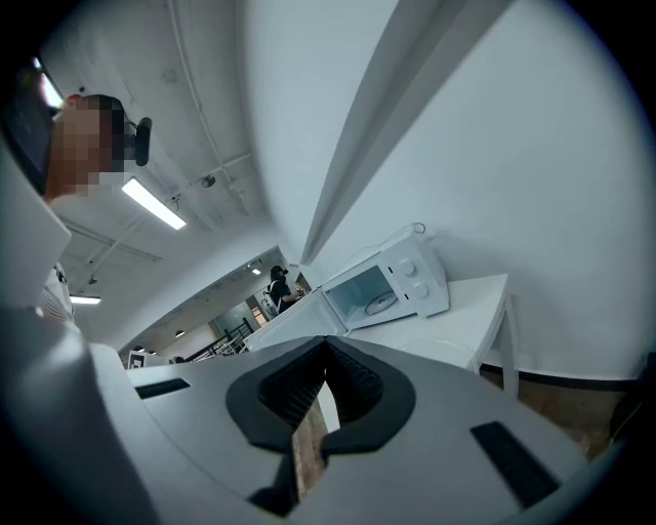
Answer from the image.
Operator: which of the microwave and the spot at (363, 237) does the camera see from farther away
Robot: Of the microwave and the spot at (363, 237), the one sitting further away is the spot at (363, 237).
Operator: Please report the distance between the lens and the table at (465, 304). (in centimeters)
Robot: In camera coordinates, the table at (465, 304) has a depth of 34.9 centimeters.
